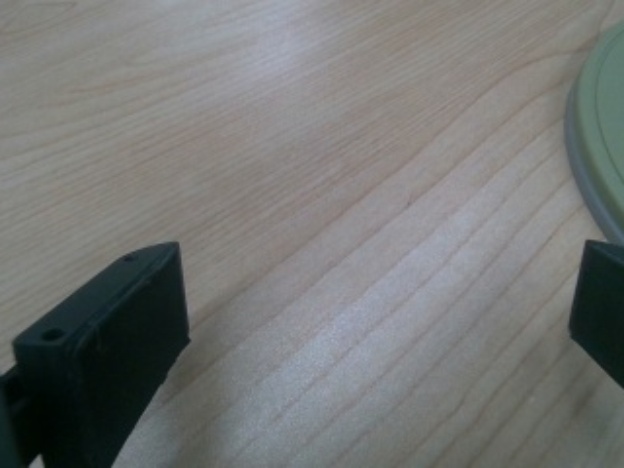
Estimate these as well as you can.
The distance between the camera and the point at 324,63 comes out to 15.7 cm.
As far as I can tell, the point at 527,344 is 10.2 cm from the camera.
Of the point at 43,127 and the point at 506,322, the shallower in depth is the point at 506,322.
